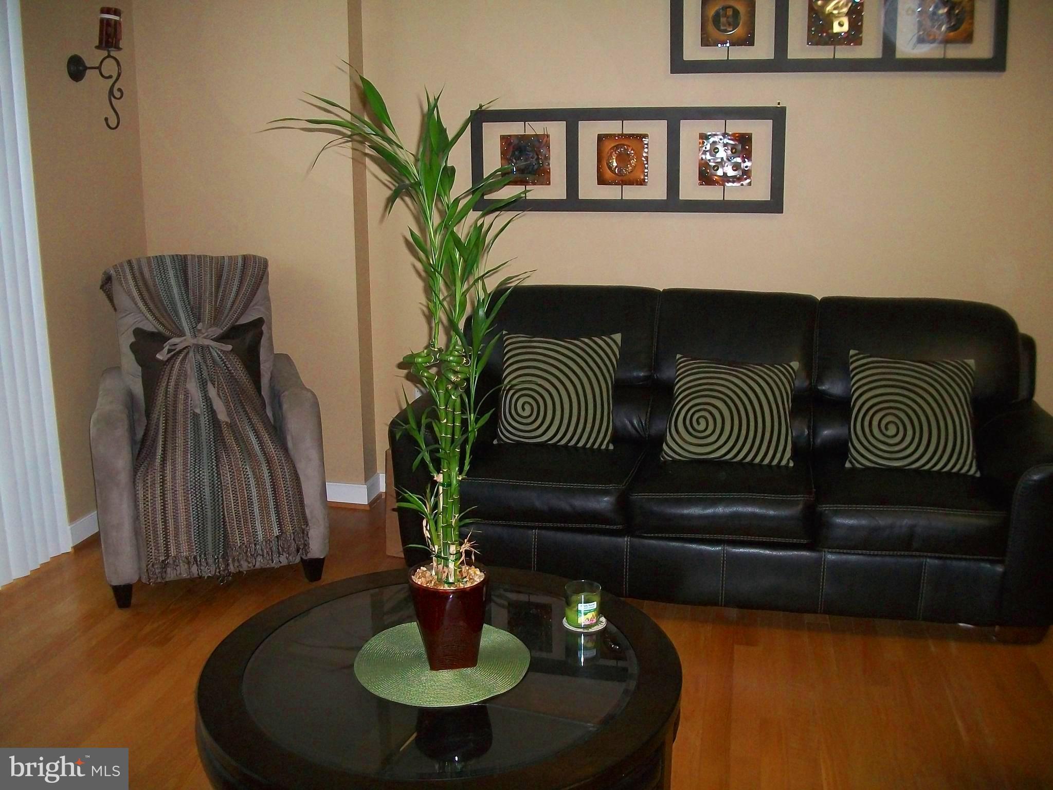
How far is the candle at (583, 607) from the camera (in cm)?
217.9
